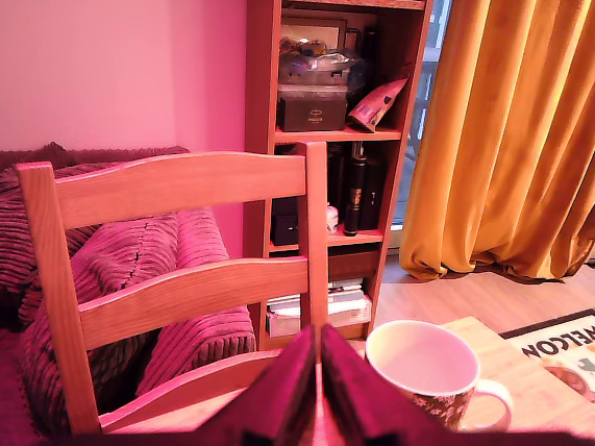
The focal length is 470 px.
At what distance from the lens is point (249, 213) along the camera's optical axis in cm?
141.5

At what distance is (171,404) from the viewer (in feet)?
1.806

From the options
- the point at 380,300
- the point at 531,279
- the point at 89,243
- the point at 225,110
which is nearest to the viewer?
the point at 89,243

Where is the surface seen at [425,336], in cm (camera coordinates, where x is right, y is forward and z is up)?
(10.4, 37.9, -9.2)

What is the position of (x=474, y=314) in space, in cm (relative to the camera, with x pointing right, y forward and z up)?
(66.3, 175.6, -34.2)

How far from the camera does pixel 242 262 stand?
56.3 cm

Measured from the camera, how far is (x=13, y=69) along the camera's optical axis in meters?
1.160

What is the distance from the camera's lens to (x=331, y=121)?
1.245 m

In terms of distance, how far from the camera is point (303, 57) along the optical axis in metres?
1.184

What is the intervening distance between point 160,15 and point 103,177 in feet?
2.985

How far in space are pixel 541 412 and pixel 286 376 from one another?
39.5cm

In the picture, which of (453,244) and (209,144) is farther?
(453,244)

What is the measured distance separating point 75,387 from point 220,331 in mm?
222

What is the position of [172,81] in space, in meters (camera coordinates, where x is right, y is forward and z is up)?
(-0.338, 1.286, 0.381)

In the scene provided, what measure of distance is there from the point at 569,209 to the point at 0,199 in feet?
6.305

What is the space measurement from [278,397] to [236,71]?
1.325 meters

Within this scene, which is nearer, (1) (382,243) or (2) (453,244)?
(1) (382,243)

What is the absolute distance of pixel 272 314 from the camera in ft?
4.595

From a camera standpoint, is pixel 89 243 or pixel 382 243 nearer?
pixel 89 243

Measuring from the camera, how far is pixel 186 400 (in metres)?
0.560

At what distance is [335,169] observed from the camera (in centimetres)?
137.0

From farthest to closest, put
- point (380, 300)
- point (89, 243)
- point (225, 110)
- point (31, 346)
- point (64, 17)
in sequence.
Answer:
1. point (380, 300)
2. point (225, 110)
3. point (64, 17)
4. point (89, 243)
5. point (31, 346)

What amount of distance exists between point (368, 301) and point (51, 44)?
3.714 feet
